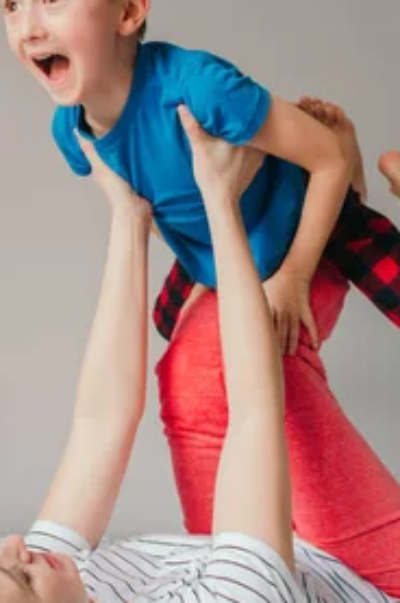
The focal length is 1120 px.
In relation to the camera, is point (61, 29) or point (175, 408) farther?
point (175, 408)

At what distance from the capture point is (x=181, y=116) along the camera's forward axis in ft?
4.91

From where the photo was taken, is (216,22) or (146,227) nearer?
(146,227)

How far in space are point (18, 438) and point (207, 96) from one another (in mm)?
1122

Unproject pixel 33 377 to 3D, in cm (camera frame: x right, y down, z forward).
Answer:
(-36, 16, 238)

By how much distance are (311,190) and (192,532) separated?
55 centimetres

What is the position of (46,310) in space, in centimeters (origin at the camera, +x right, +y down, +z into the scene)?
(-33, 2, 240)

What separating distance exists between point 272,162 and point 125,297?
0.31m

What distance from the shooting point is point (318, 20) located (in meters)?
2.75

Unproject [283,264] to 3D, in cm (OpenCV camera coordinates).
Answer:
(12, -5, 158)

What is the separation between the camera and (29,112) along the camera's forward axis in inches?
93.8

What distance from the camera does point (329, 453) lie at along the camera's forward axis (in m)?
1.57

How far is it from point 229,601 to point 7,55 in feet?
4.94

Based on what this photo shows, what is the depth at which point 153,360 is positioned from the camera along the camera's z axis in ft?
8.20

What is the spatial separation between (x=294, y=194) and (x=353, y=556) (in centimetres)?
53

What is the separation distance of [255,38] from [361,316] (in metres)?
0.72

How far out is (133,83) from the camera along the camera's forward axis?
1544 mm

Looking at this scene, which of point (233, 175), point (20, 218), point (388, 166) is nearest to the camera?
point (233, 175)

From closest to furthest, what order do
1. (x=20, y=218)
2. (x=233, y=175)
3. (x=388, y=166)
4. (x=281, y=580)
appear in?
(x=281, y=580), (x=233, y=175), (x=388, y=166), (x=20, y=218)

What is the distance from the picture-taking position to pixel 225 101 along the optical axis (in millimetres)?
1472

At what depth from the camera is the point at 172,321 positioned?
6.42 feet

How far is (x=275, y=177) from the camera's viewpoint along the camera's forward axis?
171 centimetres
